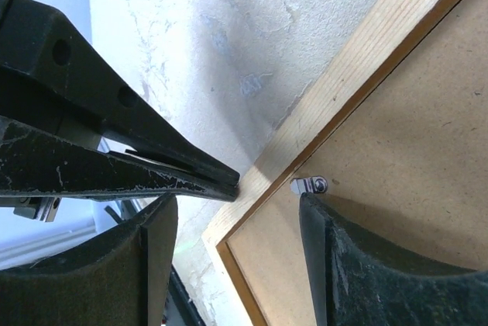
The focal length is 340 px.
How far are the pincers' tips from the small metal clip?
Options: 0.033 meters | 0.019 meters | 0.011 meters | 0.007 meters
=> 0.033 meters
does the gripper need to shift right to line up with the brown backing board seen at (440, 162)
Options: No | Yes
=> Yes
